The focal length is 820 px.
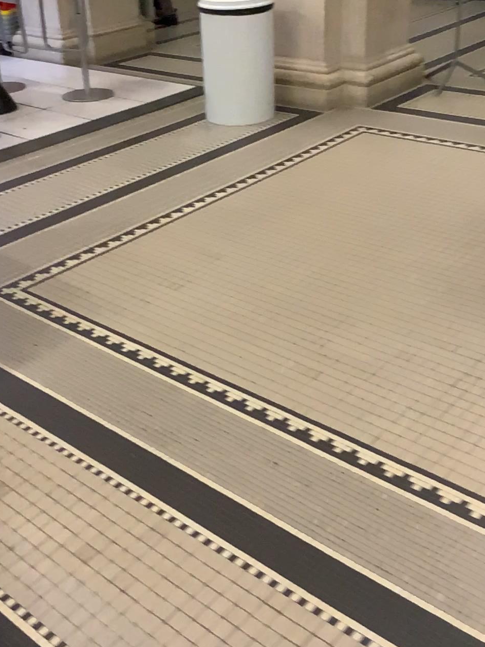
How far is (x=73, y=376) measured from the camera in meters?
2.67

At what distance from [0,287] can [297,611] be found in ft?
6.39

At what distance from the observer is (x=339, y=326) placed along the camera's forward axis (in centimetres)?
288

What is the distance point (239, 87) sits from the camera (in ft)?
16.1

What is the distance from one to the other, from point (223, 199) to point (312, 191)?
44 cm

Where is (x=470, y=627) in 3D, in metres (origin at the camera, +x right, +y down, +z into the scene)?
(0.47, 0.63, 1.76)

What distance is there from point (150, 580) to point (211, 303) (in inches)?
52.8

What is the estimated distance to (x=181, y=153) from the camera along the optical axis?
4.64m

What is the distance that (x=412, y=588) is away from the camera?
1.86 meters

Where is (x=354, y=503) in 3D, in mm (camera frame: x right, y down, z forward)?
(283, 455, 2108)

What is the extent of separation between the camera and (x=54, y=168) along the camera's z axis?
4.53m

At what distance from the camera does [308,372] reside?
2636mm

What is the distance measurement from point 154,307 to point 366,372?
2.83 feet

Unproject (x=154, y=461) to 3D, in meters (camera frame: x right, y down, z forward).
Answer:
(-0.24, 0.38, 2.27)

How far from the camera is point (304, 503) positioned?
2112 mm

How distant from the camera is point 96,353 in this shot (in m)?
2.79
